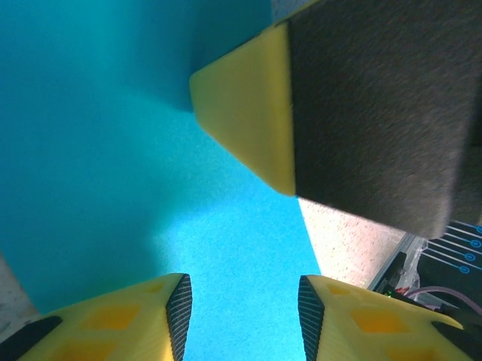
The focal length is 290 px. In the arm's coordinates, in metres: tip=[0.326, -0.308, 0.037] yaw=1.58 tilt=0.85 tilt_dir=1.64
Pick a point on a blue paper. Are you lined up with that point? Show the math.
Blue paper: pixel (119, 195)
Spot straight below the gripper: (193, 253)
Offset right in the image: about -0.023 m
Offset up in the image: about 0.033 m
Image right, in the arm's axes = (cos(yaw), sin(yaw)) = (cos(1.58), sin(1.58)) = (-0.009, 1.000)
Image up, in the arm's axes = (-sin(yaw), cos(yaw)) = (-1.000, -0.009)
Move = offset right * image right + offset up * image up = -0.023 * (-0.009, 1.000) + 0.033 * (-1.000, -0.009) = (-0.033, -0.023) m
New position = tip + move = (0.326, -0.308) + (-0.033, -0.023) = (0.293, -0.331) m
Distance to move = sqrt((-0.033)^2 + (-0.023)^2) = 0.040 m
Lined up (within 0.02 m)? 0.040 >= 0.02, so no
